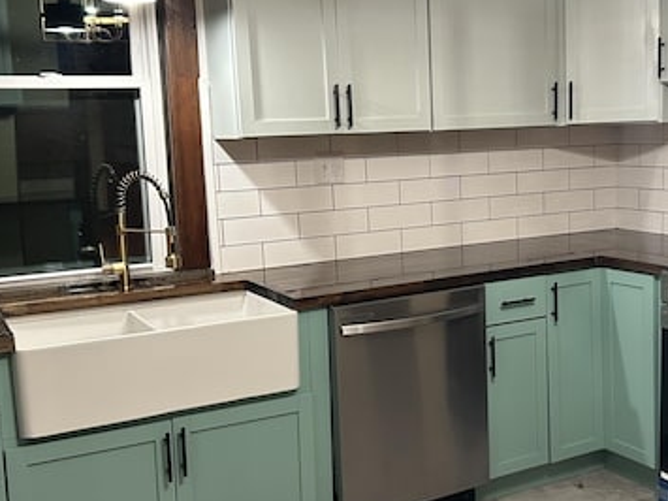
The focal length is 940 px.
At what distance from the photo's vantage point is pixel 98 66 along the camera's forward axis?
327cm

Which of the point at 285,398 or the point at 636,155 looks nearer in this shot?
the point at 285,398

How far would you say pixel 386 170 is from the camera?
370 centimetres

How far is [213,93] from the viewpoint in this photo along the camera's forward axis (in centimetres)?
332

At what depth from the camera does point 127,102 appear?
3.34 m

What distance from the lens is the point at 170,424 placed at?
277cm

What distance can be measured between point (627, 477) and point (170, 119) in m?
2.18

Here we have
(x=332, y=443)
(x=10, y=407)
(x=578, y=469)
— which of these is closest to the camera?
(x=10, y=407)

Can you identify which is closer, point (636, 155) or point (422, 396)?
point (422, 396)

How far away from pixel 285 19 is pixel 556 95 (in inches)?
45.8

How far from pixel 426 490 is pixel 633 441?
843 millimetres

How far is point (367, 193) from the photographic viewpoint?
3666mm

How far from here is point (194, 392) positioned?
2.76m

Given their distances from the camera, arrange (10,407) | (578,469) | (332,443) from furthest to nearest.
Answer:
1. (578,469)
2. (332,443)
3. (10,407)

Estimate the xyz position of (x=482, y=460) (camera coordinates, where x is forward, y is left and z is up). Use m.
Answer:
(3.30, -0.53, -0.75)

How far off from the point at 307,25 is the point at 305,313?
99cm

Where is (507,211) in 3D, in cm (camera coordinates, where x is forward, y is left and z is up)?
(397, -74, 17)

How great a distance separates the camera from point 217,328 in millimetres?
2777

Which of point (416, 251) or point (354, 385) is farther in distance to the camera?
point (416, 251)

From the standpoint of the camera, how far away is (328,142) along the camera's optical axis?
3.58 metres

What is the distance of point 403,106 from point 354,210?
1.58ft

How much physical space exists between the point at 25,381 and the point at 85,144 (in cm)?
101

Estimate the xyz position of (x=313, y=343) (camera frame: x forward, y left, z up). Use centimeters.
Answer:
(298, 6, -29)
